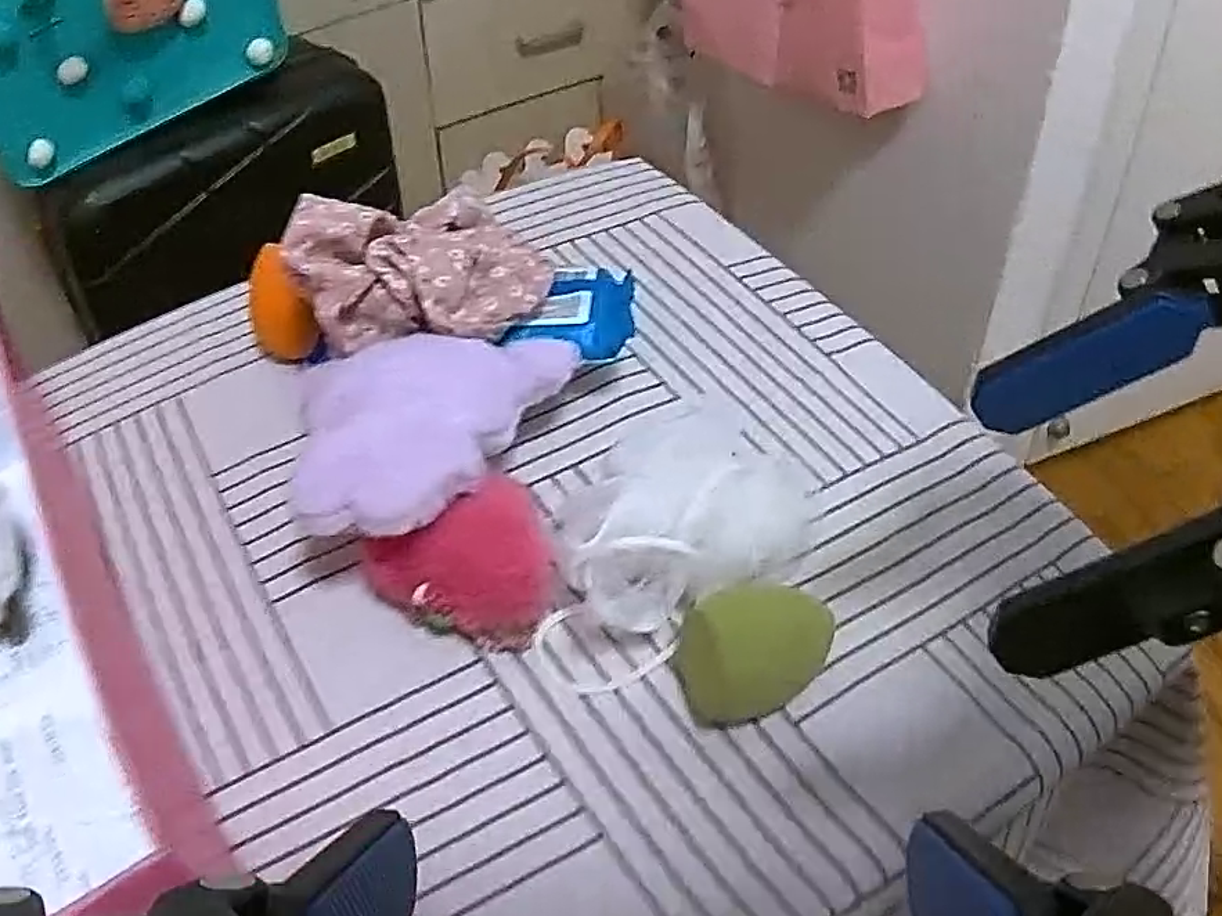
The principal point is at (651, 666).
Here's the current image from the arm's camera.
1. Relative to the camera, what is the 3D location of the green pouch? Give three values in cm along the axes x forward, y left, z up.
(31.4, -3.0, -1.8)
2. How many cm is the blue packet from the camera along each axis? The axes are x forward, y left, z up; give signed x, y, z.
(39.4, 2.6, 11.0)
